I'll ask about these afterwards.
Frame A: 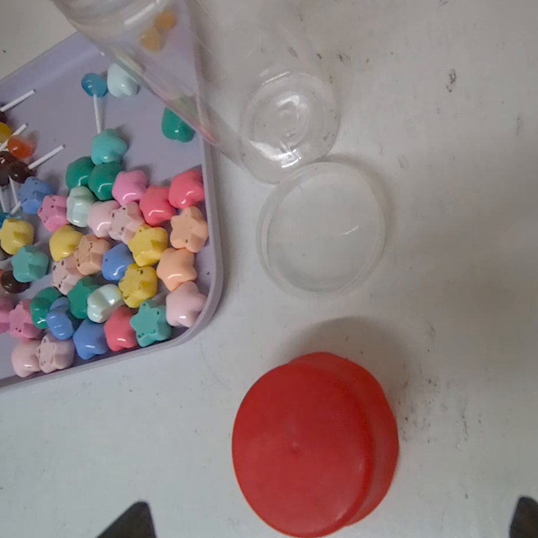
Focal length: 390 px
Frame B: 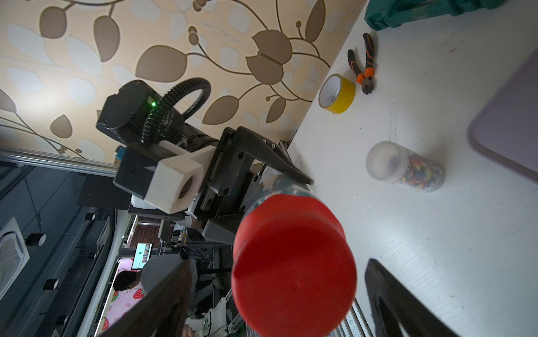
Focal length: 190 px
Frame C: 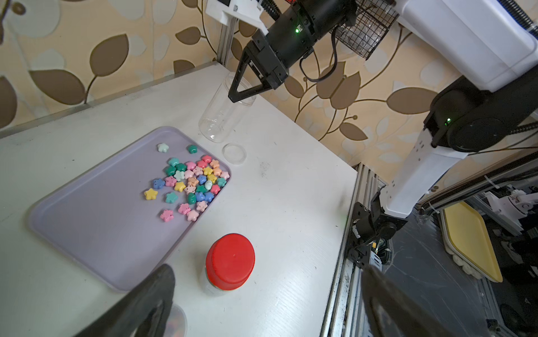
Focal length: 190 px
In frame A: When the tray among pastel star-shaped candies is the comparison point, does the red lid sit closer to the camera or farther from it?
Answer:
closer
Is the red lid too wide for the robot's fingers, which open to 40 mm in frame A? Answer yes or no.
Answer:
Yes.
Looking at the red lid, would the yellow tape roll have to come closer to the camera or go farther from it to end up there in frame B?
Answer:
closer
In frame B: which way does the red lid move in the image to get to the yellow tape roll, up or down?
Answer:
up
